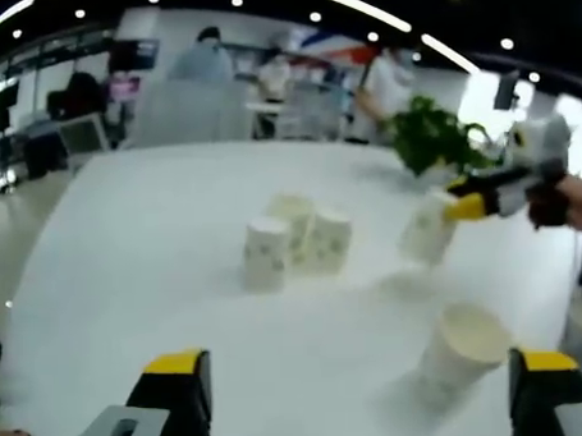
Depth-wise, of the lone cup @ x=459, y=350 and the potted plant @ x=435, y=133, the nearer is the lone cup.
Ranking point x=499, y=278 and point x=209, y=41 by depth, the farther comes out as point x=209, y=41.
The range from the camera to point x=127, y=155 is 34.1in.
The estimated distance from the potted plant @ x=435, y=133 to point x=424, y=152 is 3.0in.
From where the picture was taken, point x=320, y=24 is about 175.6in away.
